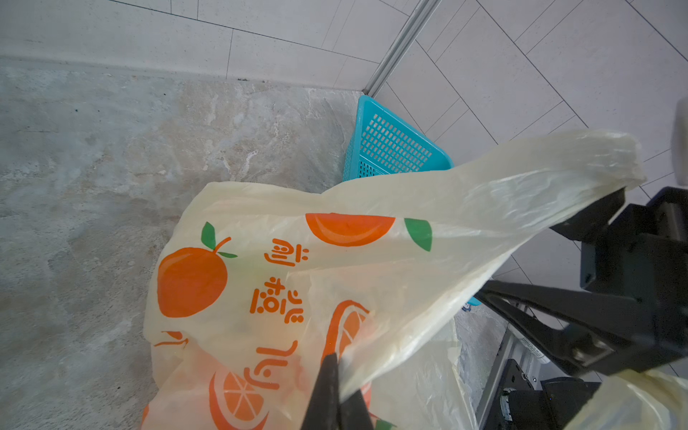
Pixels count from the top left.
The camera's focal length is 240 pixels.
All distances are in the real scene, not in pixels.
[request] distance from point <198, 157> to point <445, 30>? Roughly is fine. Spell it out.
[reply] Sixty-seven centimetres
[request] What is the distance between the camera and point <445, 30>? Roughly is fine. Spell it out.
[reply] Sixty-one centimetres
[request] Is point <539, 98> nearer than 30 centimetres to the camera or not?
[reply] No
[request] Checking: how far is point <472, 335> from my camera right now? Roughly is fine. Spell it out.
[reply] Forty-eight centimetres
[request] Length of the straight line joining point <353, 80> and point <287, 100>? Roughly is fine. Spell it out.
[reply] Twenty-six centimetres
[request] Compute the depth of point <198, 157> in camera coordinates. Roughly is fine. Spell it out.
[reply] Thirty-five centimetres
